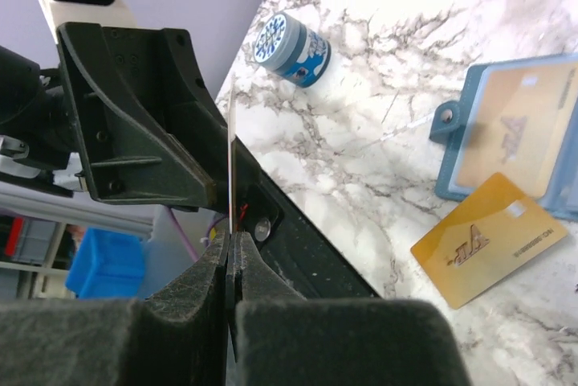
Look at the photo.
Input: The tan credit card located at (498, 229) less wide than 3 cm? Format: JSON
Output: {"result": false}
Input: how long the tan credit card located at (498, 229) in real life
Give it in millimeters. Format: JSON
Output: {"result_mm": 83}
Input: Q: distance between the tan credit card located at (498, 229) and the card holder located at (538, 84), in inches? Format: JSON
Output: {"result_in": 3.8}
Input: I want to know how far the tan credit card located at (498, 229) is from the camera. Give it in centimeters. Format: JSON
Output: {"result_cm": 22.3}
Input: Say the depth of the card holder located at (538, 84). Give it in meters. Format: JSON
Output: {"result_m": 0.221}
